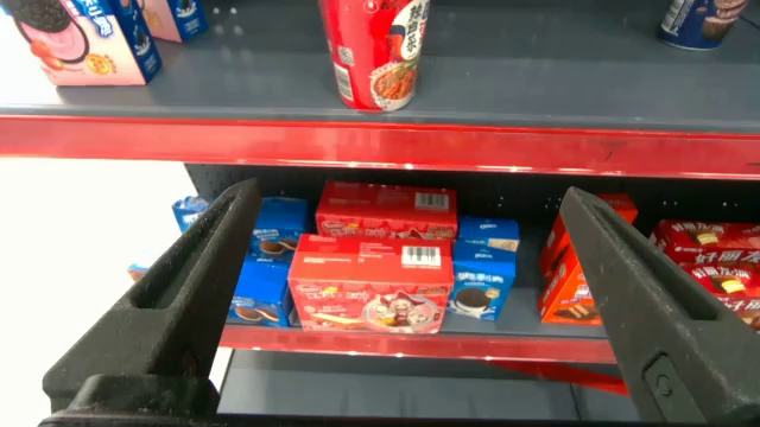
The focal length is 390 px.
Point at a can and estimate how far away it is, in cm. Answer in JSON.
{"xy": [373, 27], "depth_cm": 28.9}
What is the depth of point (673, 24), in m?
0.42
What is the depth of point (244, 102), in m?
0.36
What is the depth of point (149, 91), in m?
0.37
